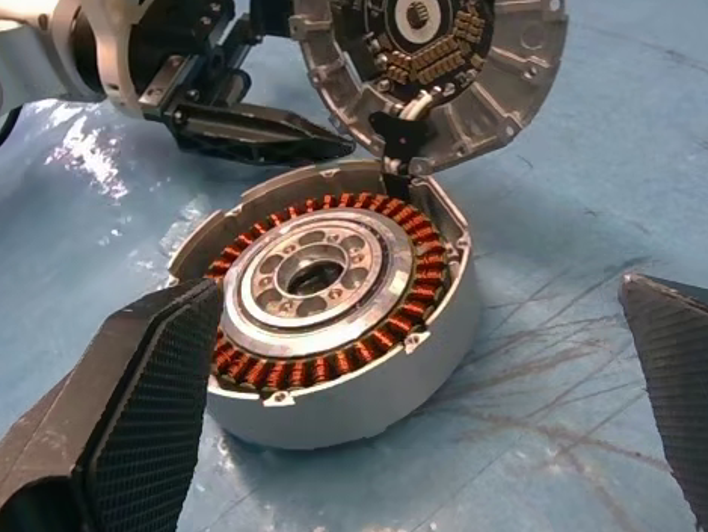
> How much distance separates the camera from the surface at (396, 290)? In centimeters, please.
~16.1 cm
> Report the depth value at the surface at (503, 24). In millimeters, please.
~149 mm
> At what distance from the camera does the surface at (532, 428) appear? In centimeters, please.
~15.5 cm
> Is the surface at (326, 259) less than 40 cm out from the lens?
Yes
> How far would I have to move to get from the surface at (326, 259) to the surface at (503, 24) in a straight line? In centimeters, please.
~8.1 cm
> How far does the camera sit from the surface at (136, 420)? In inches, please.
~2.7 in
